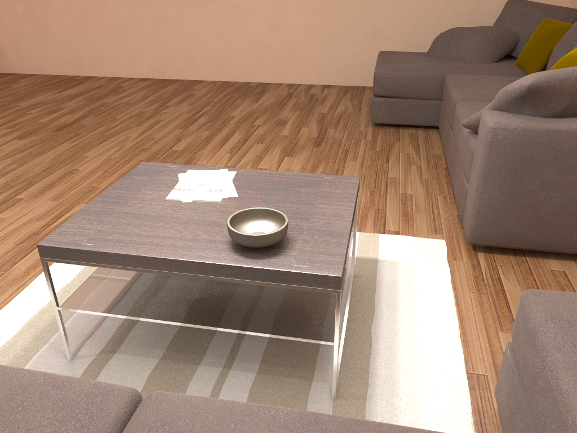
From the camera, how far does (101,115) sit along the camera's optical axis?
539 cm

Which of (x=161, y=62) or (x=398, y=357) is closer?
(x=398, y=357)

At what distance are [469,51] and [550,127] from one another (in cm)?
270

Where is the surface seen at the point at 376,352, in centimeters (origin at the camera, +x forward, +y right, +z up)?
(210, 37, -57)

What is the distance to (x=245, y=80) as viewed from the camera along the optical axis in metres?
6.83

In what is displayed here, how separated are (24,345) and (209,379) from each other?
848 mm

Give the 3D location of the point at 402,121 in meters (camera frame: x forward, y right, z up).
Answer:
(4.82, 1.10, 0.92)

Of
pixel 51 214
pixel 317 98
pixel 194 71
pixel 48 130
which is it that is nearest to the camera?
pixel 51 214

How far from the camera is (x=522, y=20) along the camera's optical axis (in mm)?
4900

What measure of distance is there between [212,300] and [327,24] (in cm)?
518

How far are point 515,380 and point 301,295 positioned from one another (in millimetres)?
820

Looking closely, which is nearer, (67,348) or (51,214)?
(67,348)

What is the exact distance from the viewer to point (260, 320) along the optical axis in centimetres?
187

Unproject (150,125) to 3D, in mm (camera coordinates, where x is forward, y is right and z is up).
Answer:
(5048, -1392, 919)

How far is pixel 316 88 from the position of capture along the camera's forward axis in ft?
21.2

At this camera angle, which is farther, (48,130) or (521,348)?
(48,130)

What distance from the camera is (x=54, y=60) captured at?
7.25m

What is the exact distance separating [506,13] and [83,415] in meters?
5.35

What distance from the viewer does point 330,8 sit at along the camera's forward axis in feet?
20.4

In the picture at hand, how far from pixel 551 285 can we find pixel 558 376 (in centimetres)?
144

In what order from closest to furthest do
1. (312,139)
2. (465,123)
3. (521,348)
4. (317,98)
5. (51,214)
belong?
(521,348) < (465,123) < (51,214) < (312,139) < (317,98)

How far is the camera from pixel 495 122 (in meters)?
2.47

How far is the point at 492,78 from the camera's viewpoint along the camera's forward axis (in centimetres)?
421
